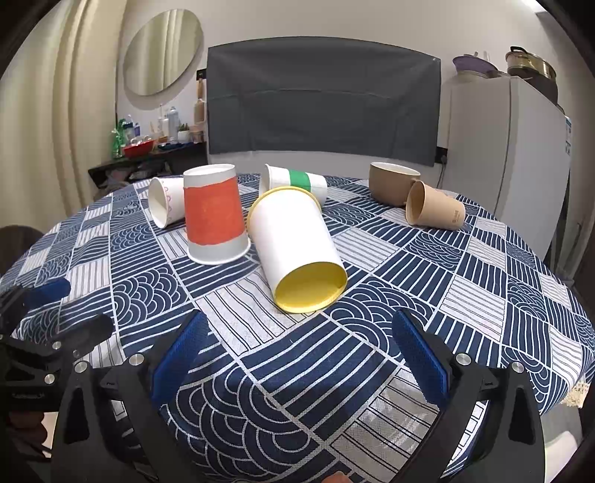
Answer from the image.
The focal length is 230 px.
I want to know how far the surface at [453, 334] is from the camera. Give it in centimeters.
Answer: 14.2 centimeters
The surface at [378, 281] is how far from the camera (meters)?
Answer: 0.204 meters
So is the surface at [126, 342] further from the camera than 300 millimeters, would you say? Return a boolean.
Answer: False
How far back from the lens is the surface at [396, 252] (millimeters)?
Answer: 252 millimeters
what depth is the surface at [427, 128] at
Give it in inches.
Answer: 34.8 inches
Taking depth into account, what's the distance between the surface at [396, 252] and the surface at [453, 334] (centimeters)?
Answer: 12.7 centimeters
